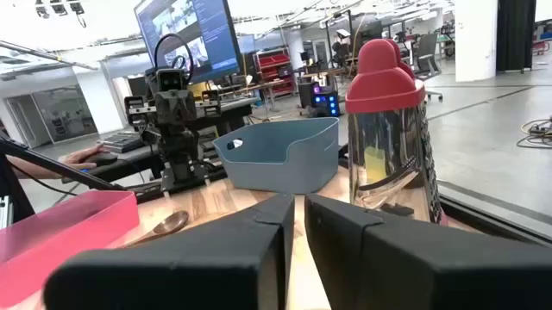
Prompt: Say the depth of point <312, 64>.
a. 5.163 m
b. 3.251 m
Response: a

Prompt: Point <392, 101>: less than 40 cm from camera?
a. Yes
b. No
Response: a

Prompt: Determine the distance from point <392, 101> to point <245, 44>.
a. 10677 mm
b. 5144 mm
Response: b

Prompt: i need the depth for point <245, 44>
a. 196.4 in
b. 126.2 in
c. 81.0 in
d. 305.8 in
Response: a

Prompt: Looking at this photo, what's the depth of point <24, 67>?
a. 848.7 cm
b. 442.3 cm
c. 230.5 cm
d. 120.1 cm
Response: b

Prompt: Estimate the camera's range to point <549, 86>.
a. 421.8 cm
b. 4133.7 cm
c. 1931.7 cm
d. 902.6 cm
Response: a

